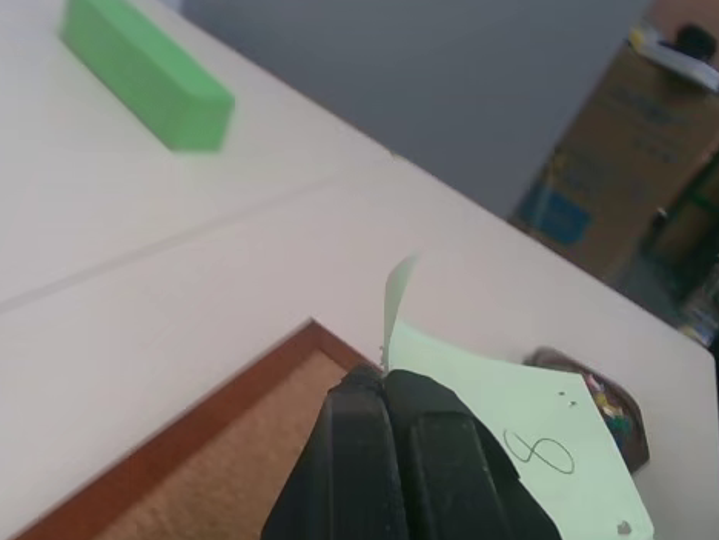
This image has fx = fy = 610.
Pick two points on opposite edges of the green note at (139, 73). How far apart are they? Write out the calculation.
True span: about 6.1 cm
Edges: (118, 96), (171, 40)
Apparent span = sqrt((171 - 118)^2 + (96 - 40)^2) = 77 px
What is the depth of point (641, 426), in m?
0.410
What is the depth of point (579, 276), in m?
0.617
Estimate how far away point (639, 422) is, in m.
0.415
